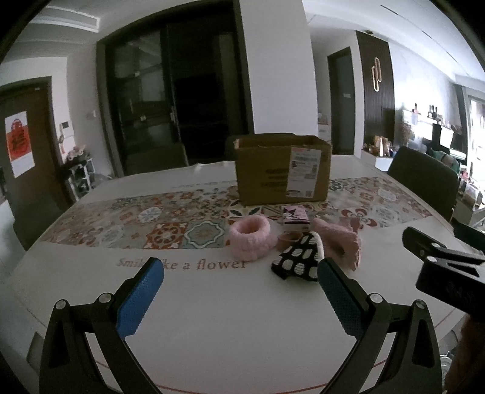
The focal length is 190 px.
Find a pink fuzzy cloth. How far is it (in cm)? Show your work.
Position in the image: (251, 238)
Endpoints: (230, 247), (270, 229)
Size in pixels = sqrt((270 - 230)**2 + (247 - 229)**2) = 44 px
True size ~ 7.4 cm
Depth = focal length * true size / size in pixels = 190 * 7.4 / 44 = 32.0 cm
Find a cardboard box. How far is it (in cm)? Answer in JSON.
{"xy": [263, 170], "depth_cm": 42.6}
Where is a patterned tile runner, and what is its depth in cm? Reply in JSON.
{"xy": [196, 219], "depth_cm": 44.8}
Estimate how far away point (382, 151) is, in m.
1.932
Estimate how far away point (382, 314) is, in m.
0.051
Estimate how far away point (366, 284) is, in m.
0.229
